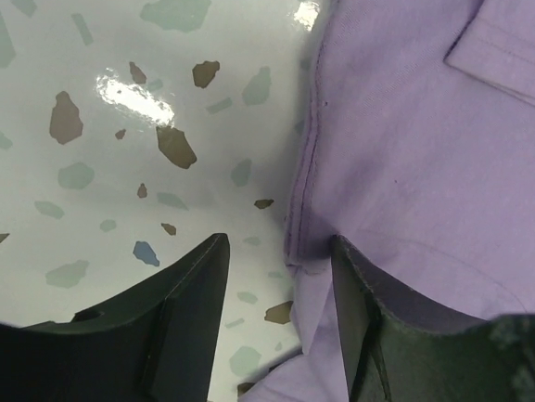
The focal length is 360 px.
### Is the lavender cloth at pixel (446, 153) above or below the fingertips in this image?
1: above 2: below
1: above

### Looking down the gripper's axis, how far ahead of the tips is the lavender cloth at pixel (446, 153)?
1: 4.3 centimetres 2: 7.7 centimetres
1: 4.3 centimetres

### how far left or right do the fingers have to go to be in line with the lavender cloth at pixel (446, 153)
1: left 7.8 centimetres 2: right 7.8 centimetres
2: right 7.8 centimetres

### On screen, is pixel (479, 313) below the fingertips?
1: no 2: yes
2: yes

